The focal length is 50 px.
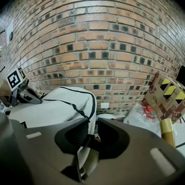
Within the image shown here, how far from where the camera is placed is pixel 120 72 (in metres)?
0.356

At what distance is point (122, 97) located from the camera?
501 mm

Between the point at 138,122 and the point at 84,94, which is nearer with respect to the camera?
the point at 84,94

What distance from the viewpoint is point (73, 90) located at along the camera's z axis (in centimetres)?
29.5

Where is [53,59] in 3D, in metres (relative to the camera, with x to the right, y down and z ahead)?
(-0.285, -0.242, 0.314)

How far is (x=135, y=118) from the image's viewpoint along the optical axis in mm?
449

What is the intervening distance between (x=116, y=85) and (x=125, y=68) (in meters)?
0.150

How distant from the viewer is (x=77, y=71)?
1.229ft

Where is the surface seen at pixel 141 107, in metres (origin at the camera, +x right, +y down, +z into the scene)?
(0.547, 0.169, 0.483)

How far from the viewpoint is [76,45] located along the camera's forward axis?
263mm

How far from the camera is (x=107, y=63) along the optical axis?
32.5 centimetres

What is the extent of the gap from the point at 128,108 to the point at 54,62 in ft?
2.981

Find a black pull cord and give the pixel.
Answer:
(73, 106)

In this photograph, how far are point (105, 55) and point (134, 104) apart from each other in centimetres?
62.0

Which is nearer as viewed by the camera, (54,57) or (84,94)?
(84,94)

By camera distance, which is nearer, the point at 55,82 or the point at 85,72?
the point at 85,72

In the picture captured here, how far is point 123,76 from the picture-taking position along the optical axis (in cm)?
37.0

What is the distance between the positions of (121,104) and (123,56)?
47.7 centimetres
